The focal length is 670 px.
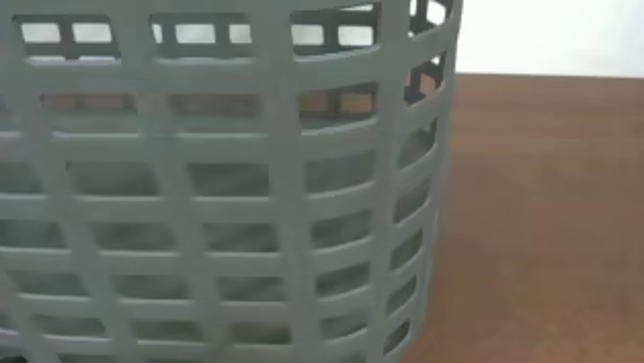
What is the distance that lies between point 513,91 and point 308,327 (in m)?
0.391

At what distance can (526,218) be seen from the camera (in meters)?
0.407

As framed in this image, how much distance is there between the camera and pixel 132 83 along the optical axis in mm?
171

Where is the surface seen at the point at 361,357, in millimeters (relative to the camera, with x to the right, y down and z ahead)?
(16, 68, 262)

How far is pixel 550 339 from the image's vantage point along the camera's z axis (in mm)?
321

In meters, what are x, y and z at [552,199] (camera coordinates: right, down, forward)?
(0.150, 0.012, 0.419)

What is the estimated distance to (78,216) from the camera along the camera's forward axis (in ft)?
0.698

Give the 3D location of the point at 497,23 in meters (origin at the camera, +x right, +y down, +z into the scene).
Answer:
(0.158, -0.142, 0.578)

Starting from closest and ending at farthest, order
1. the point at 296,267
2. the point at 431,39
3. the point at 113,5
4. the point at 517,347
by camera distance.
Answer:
1. the point at 113,5
2. the point at 431,39
3. the point at 296,267
4. the point at 517,347

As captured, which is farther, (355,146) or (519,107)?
(519,107)

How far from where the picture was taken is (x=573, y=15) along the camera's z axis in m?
0.557

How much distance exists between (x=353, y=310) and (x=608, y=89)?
0.416 metres

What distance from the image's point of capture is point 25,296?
0.249 metres

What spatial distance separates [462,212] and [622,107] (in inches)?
8.09

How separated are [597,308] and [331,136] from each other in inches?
8.72

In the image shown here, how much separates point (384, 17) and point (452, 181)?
29.8 cm

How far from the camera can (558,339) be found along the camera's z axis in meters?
0.321

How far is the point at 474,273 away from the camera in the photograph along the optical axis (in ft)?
1.201

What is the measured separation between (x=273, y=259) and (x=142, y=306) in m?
0.059

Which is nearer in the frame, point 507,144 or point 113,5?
point 113,5

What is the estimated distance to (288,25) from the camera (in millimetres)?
158

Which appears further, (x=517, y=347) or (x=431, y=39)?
(x=517, y=347)

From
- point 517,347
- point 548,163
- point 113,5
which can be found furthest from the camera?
point 548,163
